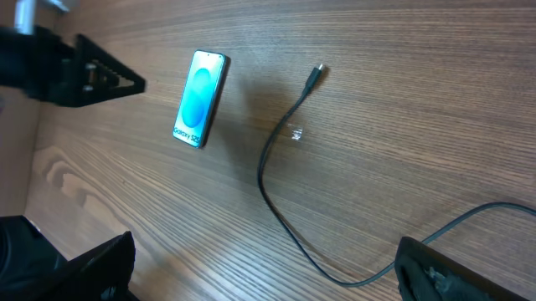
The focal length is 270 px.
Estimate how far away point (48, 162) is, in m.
0.713
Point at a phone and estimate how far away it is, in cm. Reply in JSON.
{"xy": [205, 78], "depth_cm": 41.1}
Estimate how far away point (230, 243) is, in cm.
37.7
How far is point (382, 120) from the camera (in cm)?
28.2
